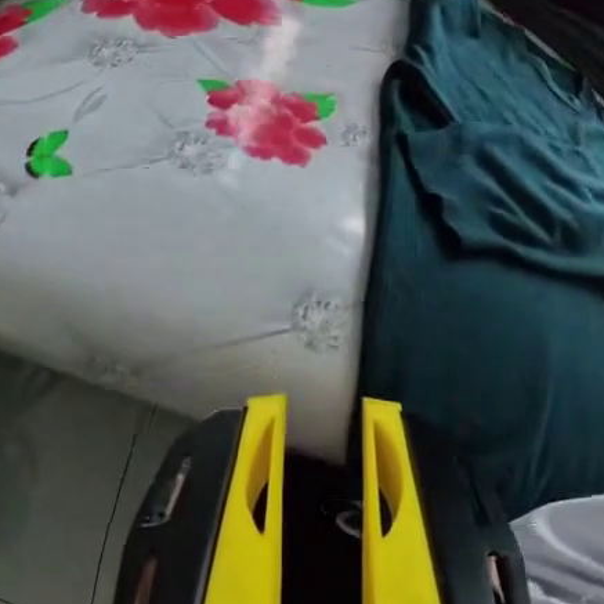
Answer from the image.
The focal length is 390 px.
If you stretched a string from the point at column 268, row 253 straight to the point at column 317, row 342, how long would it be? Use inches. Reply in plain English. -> Straight-line distance, the point at column 268, row 253 to the point at column 317, row 342: 2.6 in.
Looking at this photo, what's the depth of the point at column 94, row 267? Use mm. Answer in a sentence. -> From the viewpoint of this photo, the point at column 94, row 267 is 225 mm away.
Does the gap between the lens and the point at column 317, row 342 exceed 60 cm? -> No
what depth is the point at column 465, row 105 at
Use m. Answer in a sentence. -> From where the picture was taken, the point at column 465, row 105 is about 0.400 m away.
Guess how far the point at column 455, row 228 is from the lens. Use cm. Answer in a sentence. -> In this image, the depth of the point at column 455, row 228 is roughly 32.7 cm.
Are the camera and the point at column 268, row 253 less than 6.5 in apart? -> No
